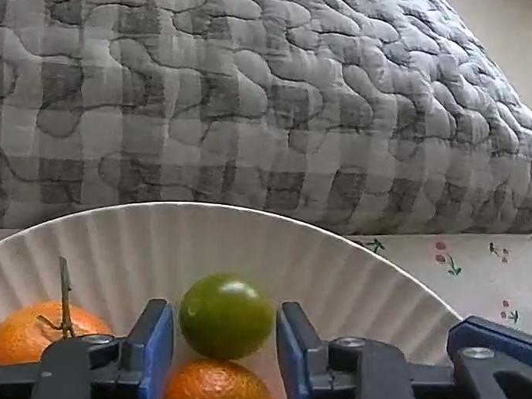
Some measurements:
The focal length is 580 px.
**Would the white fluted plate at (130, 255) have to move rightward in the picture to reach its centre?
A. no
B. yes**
B

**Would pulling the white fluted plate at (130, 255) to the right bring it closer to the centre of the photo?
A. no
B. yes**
B

